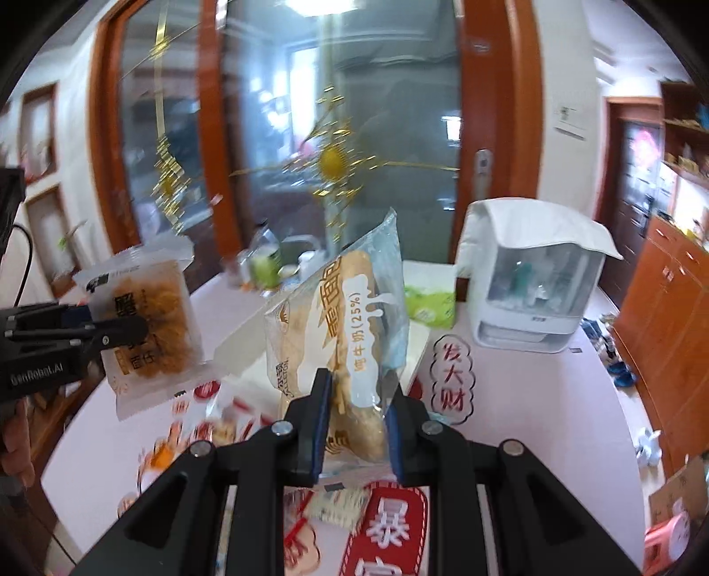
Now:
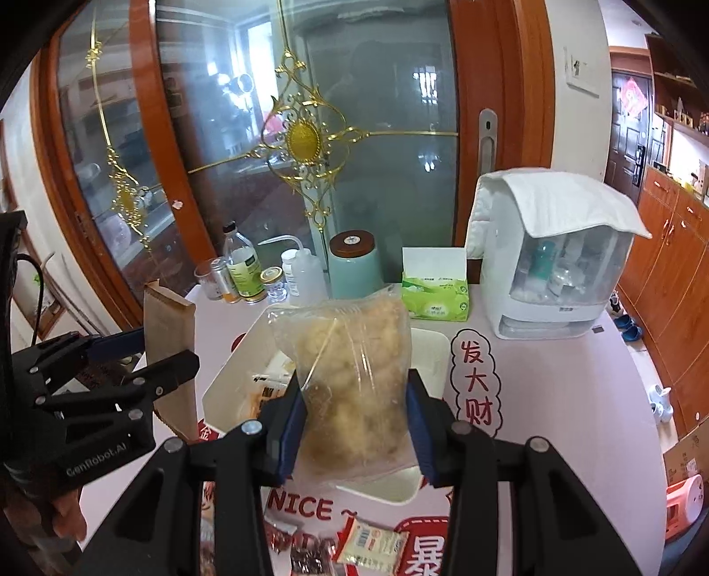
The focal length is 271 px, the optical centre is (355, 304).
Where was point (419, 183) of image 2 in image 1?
[423, 210]
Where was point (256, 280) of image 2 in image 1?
[274, 274]
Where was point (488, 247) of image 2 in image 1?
[474, 266]
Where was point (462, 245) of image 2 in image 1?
[453, 263]
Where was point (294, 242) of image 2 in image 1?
[312, 245]
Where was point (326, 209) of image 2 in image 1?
[343, 222]
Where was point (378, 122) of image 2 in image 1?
[394, 155]
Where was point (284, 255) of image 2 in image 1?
[302, 255]
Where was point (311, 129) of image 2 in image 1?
[339, 153]
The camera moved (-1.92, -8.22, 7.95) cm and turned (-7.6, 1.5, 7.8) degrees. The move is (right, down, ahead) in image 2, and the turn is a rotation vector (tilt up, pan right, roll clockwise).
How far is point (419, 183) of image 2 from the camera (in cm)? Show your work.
In image 1: (423, 210)
Lens distortion: too large to triangulate
Estimated depth ~ 48.2 cm
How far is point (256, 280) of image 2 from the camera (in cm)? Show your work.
In image 1: (274, 274)
Lens distortion: small
With the camera's turn undone = (274, 274) rotated by (7.6, -1.5, -7.8) degrees = (258, 249)
Parallax in y = 249 - 280 = -31 px
Pixels from centre = 249 - 304 = -55 px
Depth = (focal length * move down - pixels from centre * move ahead) / parallax = (271 * (-8.22) - (-55) * 7.95) / (-31) = (-2227.62 - (-437.25)) / (-31) = -1790.37 / (-31) = 57.8 cm
